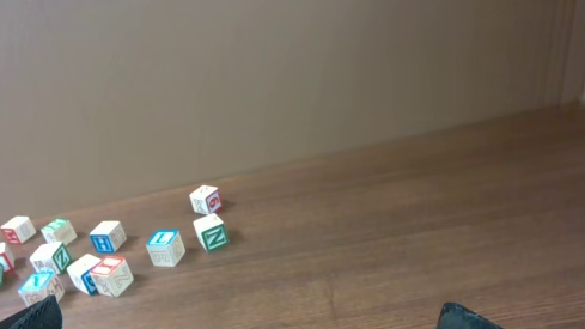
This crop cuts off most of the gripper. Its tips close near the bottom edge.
I need the approach-axis distance from the fingertips to the pale wooden cube at pixel (113, 275). Report lengths in m.
0.26
I need to line up with the airplane cube at pixel (107, 235). How far sideways, in m? Count right as positive.
-0.18
How far left/right must the TCP travel to sit in line with the pale wooden cube at pixel (113, 275), in m? Positive means right.
-0.15
